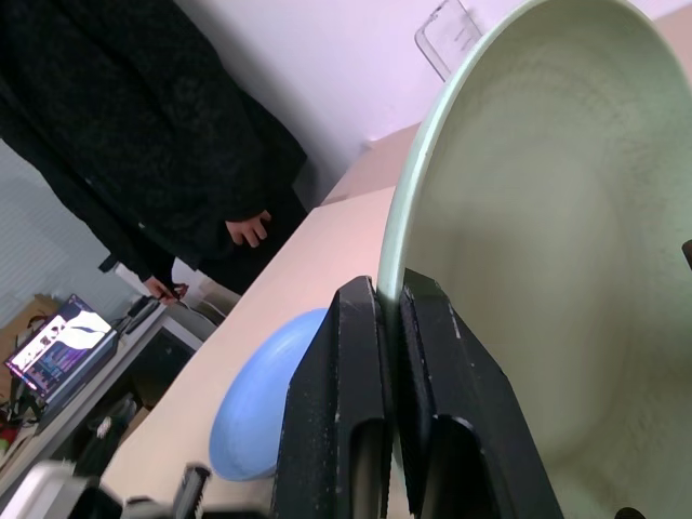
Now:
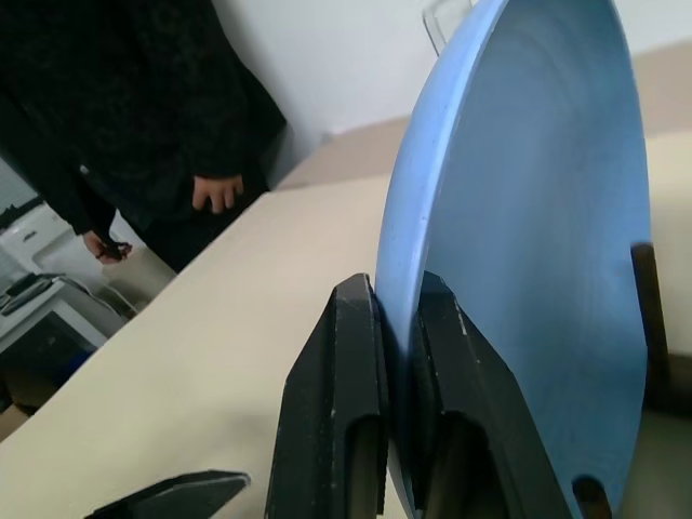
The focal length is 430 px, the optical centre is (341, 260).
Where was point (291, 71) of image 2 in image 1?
[323, 94]
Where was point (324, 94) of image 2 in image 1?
[355, 109]
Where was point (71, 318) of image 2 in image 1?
[178, 331]
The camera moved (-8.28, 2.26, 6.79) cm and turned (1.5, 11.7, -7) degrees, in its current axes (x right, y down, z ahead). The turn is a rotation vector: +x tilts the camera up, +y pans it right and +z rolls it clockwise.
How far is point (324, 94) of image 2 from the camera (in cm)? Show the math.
Match in image 1: (355, 109)
Lens distortion: small
With the camera's turn undone = (355, 109) rotated by (-1.5, -11.7, 7) degrees = (285, 118)
Disparity in x = 285 - 324 = -39 px
Pixels from centre = 285 - 341 = -56 px
Depth = (focal length * move right - pixels from centre * move ahead) / disparity = (430 * (-8.28) - (-56) * 6.79) / (-39) = (-3560.4 - (-380.24)) / (-39) = -3180.16 / (-39) = 81.5 cm
